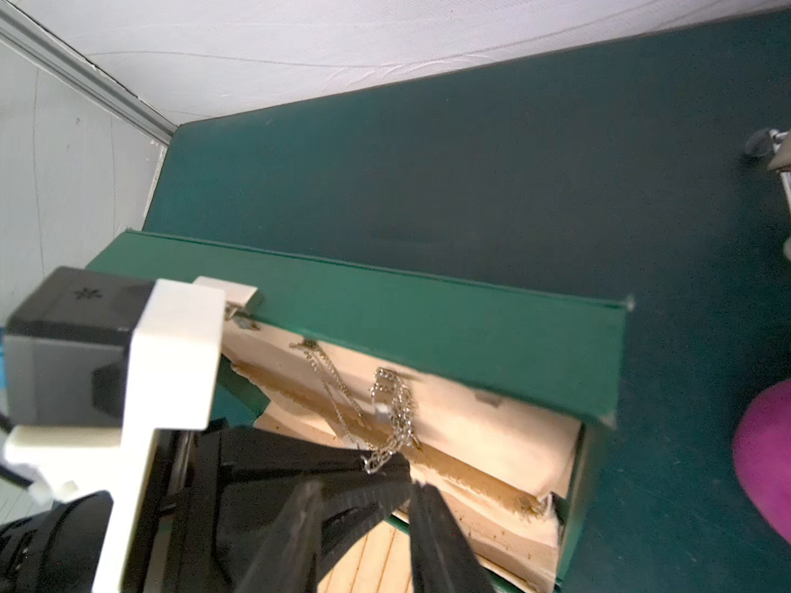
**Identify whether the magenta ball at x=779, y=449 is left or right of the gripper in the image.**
Right.

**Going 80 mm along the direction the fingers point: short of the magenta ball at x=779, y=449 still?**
No.

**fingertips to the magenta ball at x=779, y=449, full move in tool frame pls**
Right 182 mm; down 37 mm; forward 53 mm.

